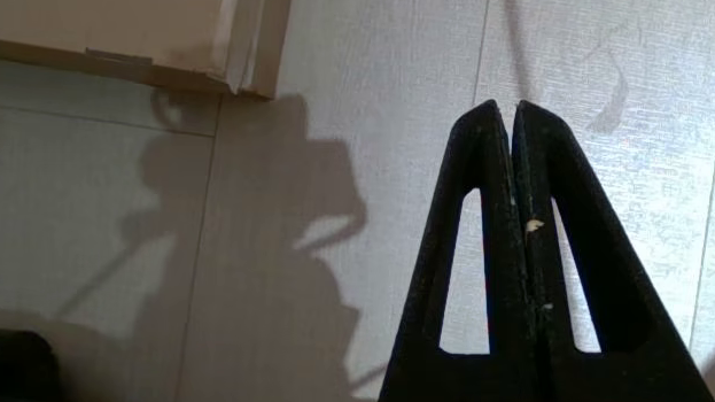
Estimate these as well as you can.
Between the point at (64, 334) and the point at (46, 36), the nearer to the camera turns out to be the point at (46, 36).
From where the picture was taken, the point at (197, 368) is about 60.1 centimeters away.
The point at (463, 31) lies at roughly 56.3 centimeters from the camera.
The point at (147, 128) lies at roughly 58.9 centimeters from the camera.
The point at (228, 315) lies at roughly 59.1 centimeters from the camera.
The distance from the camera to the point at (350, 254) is 57.5 centimeters.
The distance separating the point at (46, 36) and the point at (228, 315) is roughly 24.3 centimeters.
